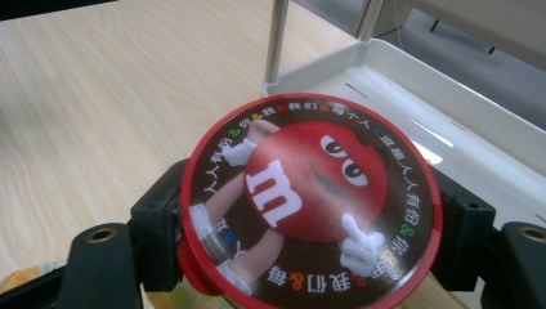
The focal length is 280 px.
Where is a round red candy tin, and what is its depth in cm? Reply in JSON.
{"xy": [312, 211], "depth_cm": 7.1}
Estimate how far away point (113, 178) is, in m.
0.278
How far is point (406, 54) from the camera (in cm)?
34.0
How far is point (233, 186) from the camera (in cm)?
7.4
